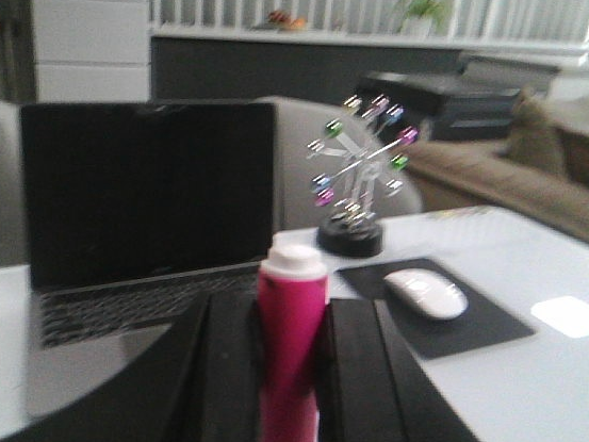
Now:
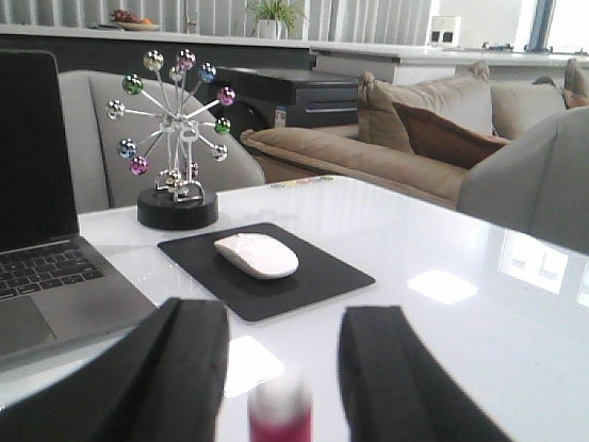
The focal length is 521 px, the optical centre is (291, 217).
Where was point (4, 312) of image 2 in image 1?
hidden
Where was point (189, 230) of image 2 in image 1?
[358, 258]
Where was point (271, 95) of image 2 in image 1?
[418, 105]
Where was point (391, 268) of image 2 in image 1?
[552, 320]
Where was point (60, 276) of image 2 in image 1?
hidden
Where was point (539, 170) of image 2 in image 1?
out of view
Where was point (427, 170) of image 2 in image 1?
[585, 201]
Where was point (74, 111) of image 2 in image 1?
hidden
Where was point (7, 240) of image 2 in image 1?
[224, 257]
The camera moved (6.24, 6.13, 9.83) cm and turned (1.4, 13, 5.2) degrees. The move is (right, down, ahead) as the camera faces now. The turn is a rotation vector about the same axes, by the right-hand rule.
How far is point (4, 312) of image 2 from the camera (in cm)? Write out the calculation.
Match in image 1: hidden, so can't triangulate
Depth by eye ≈ 43.7 cm
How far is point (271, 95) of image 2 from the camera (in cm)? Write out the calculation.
Match in image 1: (418, 105)
Lens distortion: small
Corrected for the turn = (418, 105) rotated by (-1.4, -13, -5.2) degrees = (288, 116)
Shift in y = 116 - 95 = 21 px
Pixels from centre = 116 - 217 = -101 px
Depth = (focal length × move down - pixels from centre × move ahead) / shift = (521 × 6.13 - (-101) × 9.83) / 21 = (3193.73 - (-992.83)) / 21 = 4186.56 / 21 = 199.4 cm
